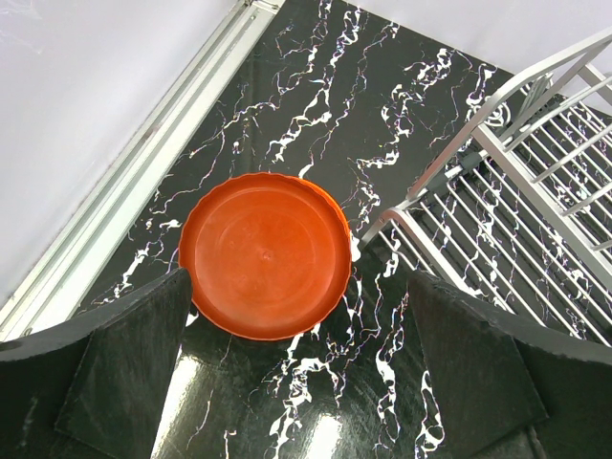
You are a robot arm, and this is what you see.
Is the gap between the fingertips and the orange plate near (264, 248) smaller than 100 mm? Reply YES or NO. NO
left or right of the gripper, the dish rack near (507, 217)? right
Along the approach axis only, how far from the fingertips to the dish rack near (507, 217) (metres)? 0.258 m
